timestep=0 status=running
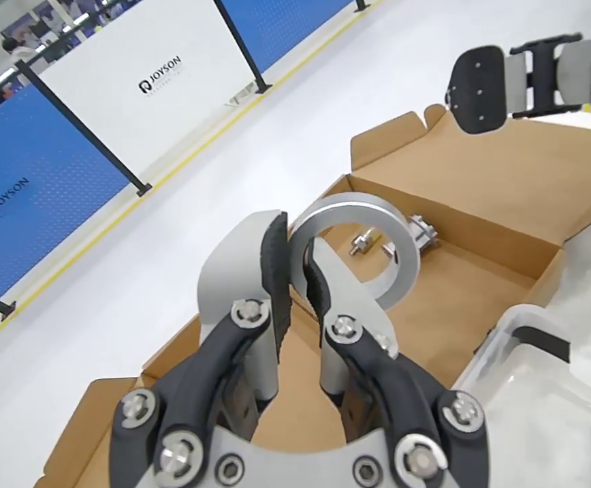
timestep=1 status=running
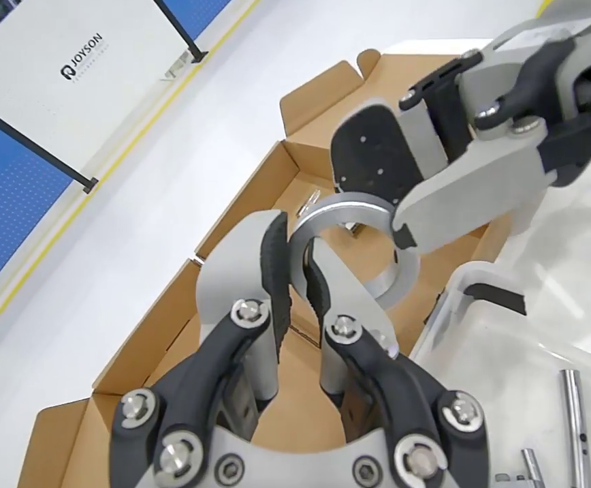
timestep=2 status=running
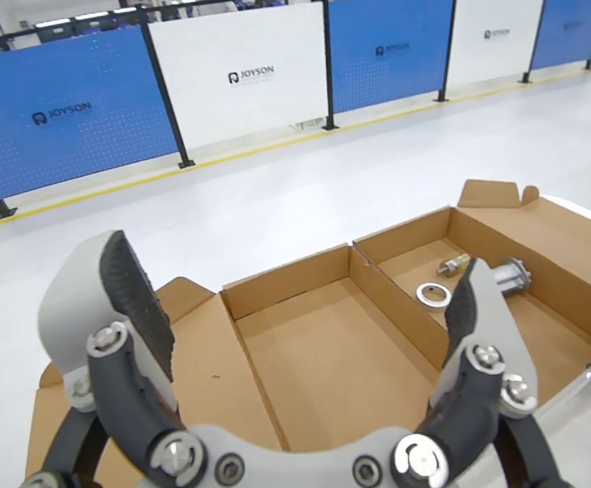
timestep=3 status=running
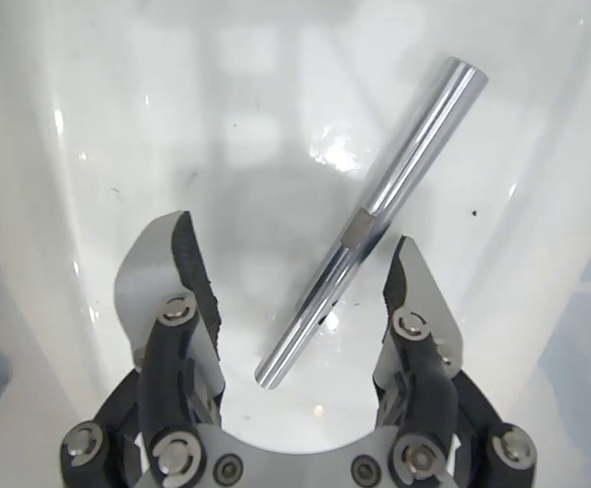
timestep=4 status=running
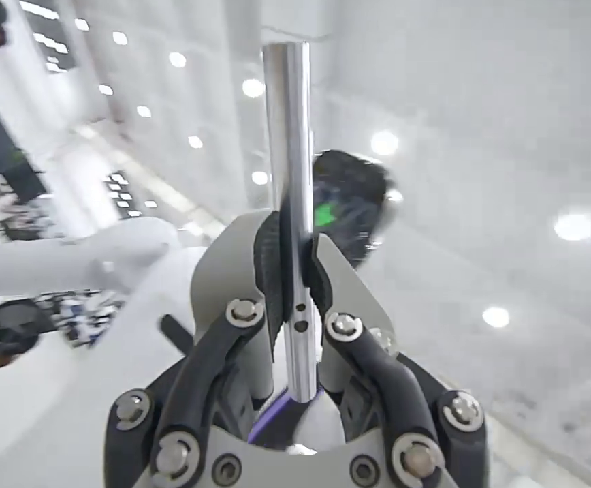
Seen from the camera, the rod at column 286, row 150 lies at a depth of 0.1 metres.
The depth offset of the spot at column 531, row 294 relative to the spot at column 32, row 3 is -1.8 metres.
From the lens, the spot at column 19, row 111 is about 5.6 metres away.
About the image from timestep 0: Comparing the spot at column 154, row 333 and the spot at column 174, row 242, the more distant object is the spot at column 174, row 242.
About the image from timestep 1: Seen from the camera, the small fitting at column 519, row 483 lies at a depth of 0.2 metres.
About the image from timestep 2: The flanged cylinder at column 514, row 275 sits 0.5 metres from the camera.
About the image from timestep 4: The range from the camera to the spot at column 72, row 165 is 6.4 metres.
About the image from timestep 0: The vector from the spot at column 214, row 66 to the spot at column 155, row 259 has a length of 1.8 metres.
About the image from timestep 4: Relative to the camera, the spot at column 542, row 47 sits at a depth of 2.5 metres.
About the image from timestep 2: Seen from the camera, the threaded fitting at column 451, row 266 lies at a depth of 0.5 metres.
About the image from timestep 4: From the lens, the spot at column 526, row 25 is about 2.5 metres away.
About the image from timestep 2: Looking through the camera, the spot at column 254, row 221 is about 2.0 metres away.
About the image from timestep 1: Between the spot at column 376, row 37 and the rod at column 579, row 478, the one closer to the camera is the rod at column 579, row 478.
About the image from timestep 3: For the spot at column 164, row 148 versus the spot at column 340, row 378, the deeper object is the spot at column 340, row 378.
